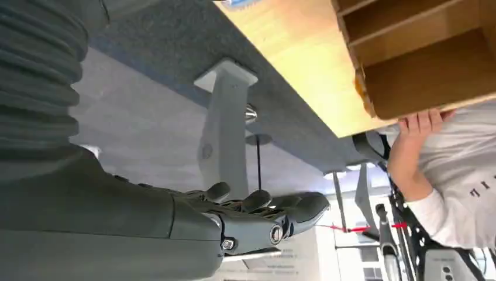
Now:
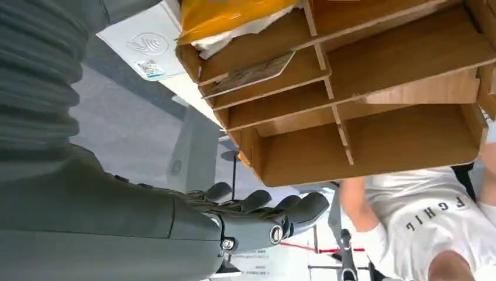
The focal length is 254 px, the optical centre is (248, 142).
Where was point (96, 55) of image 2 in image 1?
[117, 43]
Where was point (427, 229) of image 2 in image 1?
[493, 193]
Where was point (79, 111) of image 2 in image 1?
[103, 105]
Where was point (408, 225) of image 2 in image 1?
[472, 191]
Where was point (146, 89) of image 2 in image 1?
[168, 75]
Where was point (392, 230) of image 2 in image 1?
[451, 198]
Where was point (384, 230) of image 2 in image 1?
[440, 198]
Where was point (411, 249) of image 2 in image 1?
[475, 215]
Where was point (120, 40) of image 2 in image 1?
out of view
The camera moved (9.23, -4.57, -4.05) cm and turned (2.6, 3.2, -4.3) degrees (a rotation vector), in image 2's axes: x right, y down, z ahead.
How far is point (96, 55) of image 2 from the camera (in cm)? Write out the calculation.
Same point in image 1: (117, 43)
Lens distortion: small
Without the rotation = (117, 43) rotated by (-2.6, -3.2, 4.3) degrees = (109, 43)
Shift in x = 109 − 96 = 13 px
Pixels from centre = 109 − 248 = -139 px
Depth = (focal length × move right − pixels from centre × move ahead) ÷ shift = (254 × 9.23 − (-139) × (-4.05)) ÷ 13 = (2344.42 − 562.95) ÷ 13 = 1781.47 ÷ 13 = 137.0 cm
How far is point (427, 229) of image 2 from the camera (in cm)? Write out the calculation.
Same point in image 1: (493, 193)
Lens distortion: small
Without the rotation = (493, 193) rotated by (-2.6, -3.2, 4.3) degrees = (465, 219)
Shift in x = 465 − 427 = 38 px
Pixels from centre = 465 − 248 = 217 px
Depth = (focal length × move right − pixels from centre × move ahead) ÷ shift = (254 × 9.23 − 217 × (-4.05)) ÷ 38 = (2344.42 − (-878.85)) ÷ 38 = 3223.27 ÷ 38 = 84.8 cm
